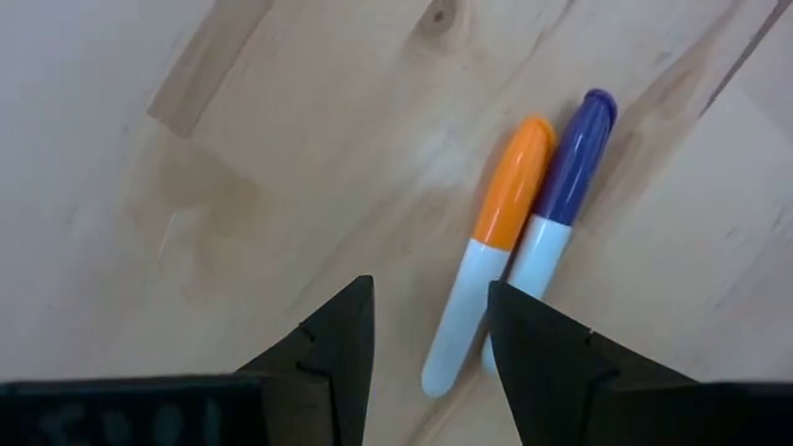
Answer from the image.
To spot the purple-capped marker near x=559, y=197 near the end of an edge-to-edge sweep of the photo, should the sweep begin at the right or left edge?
Left.
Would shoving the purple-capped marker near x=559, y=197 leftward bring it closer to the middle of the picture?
Yes.
